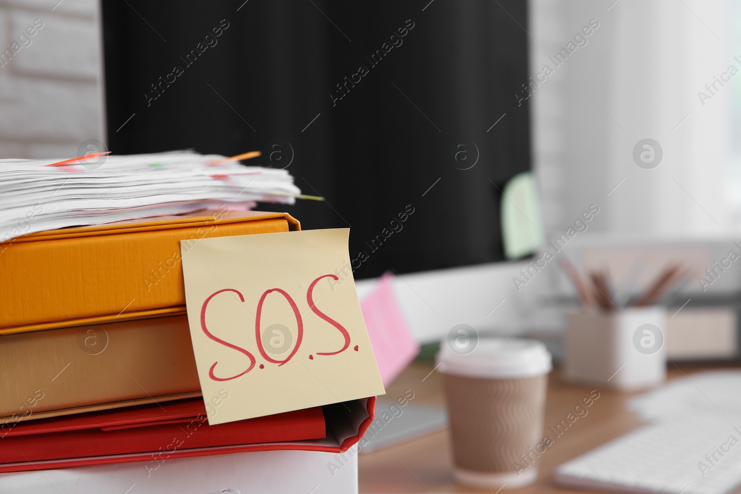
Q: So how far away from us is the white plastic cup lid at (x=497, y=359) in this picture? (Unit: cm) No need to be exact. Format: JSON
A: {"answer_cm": 60}
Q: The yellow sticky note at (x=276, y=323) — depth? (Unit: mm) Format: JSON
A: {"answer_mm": 435}
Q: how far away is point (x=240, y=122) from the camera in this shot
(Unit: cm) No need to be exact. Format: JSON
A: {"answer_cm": 58}
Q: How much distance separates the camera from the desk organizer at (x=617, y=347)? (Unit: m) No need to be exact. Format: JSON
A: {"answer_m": 0.84}
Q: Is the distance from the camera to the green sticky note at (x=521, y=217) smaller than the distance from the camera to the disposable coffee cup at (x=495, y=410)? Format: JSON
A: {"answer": false}
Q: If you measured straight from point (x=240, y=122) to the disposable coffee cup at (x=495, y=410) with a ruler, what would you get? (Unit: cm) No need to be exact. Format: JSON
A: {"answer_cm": 25}
